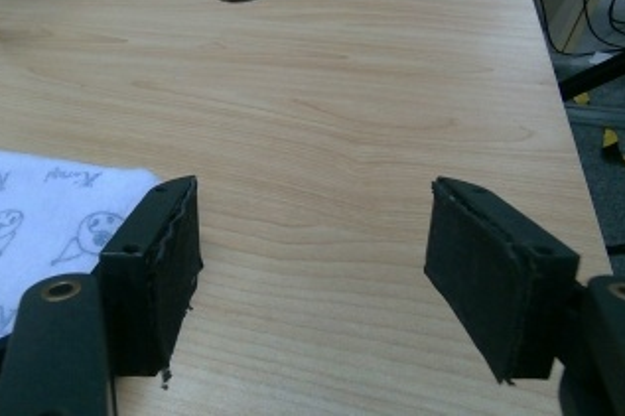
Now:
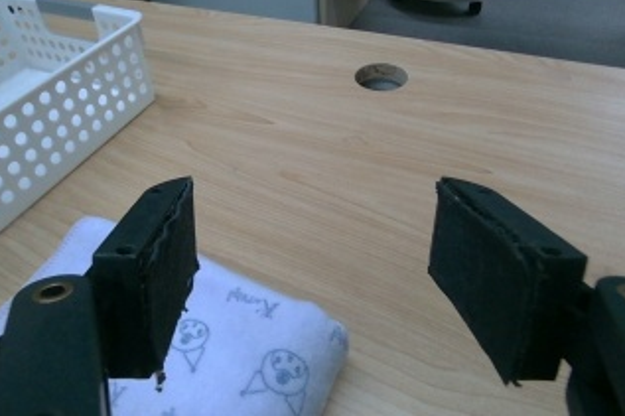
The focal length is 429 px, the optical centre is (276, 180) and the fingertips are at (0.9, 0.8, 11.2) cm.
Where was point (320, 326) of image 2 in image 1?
[147, 185]
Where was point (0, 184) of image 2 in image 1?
out of view
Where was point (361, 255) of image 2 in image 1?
[217, 142]
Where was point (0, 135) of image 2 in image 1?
out of view
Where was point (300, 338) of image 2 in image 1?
[123, 199]
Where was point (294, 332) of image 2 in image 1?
[117, 194]
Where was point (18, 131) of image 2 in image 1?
out of view
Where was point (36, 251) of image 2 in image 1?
out of view
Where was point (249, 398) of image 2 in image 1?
[61, 265]
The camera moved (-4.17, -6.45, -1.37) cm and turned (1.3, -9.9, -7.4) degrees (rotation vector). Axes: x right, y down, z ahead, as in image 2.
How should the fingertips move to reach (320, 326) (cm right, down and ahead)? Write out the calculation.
Same point in image 1: (147, 185)
Lens distortion: small
Without the rotation = (147, 185) rotated by (-1.3, 9.9, 7.4) degrees = (224, 183)
Shift in y = 183 − 326 = -143 px
Pixels from centre = 183 − 180 = 3 px
Depth = (focal length × move down − pixels from centre × move ahead) ÷ shift = (429 × (-6.45) − 3 × (-1.37)) ÷ (-143) = (-2767.05 − (-4.11)) ÷ (-143) = -2762.94 ÷ (-143) = 19.3 cm
Right of the camera = (x − centre x) × depth ÷ focal length = (320 − 276) × 19.3 ÷ 429 = 2.0 cm
Down from the camera = (y − centre y) × depth ÷ focal length = (326 − 180) × 19.3 ÷ 429 = 6.6 cm
From the fingertips = (right, down, depth) − fingertips = (2.0, 6.6, 19.3) − (0.9, 0.8, 11.2) = (1.1, 5.8, 8.1) cm
If I closed now, would that point be between the fingertips? no
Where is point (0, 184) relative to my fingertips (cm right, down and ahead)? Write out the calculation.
Same point in image 1: out of view, so can't triangulate
Depth ≈ 29.4 cm
Right of the camera = (x − centre x) × depth ÷ focal length = (0 − 276) × 29.4 ÷ 429 = -18.9 cm
Down from the camera = (y − centre y) × depth ÷ focal length = (184 − 180) × 29.4 ÷ 429 = 0.3 cm
From the fingertips = (right, down, depth) − fingertips = (-18.9, 0.3, 29.4) − (0.9, 0.8, 11.2) = (-19.8, -0.5, 18.2) cm
If I closed now, would that point be between the fingertips? no
